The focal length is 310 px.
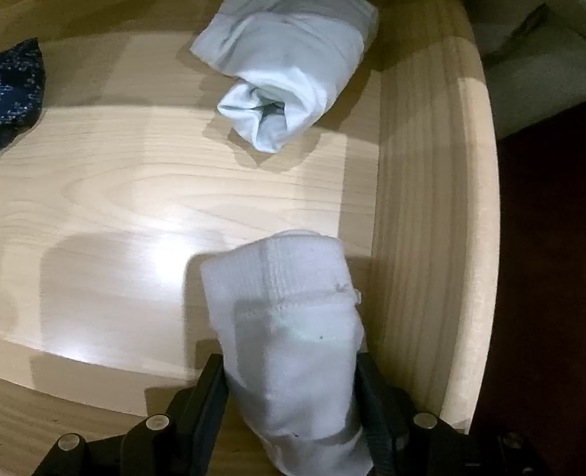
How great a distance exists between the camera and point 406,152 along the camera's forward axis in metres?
0.116

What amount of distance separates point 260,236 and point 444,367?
8.2 cm

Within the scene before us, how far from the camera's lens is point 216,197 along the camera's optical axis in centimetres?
12.1

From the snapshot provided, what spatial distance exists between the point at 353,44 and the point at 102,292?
140 millimetres

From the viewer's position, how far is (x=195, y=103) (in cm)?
12.4

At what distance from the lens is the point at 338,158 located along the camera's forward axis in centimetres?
13.4

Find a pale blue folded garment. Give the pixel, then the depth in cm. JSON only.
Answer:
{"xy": [290, 75], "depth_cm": 10.1}

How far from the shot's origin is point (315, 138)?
13.3cm

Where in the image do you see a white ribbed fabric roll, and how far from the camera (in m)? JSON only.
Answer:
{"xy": [290, 344], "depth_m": 0.078}

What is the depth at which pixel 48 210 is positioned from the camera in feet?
0.342

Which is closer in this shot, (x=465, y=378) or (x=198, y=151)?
(x=465, y=378)

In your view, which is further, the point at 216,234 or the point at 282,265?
the point at 216,234

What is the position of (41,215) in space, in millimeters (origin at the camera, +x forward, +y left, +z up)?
(103, 108, 14)

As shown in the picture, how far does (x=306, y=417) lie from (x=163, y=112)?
12.8 centimetres

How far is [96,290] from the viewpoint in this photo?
10.6 cm

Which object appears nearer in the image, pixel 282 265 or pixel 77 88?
pixel 282 265

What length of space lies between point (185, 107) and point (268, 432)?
0.128 metres

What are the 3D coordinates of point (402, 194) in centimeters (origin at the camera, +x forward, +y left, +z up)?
(11.6, -4.2, 1.8)

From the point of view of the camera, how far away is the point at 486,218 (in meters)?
0.078
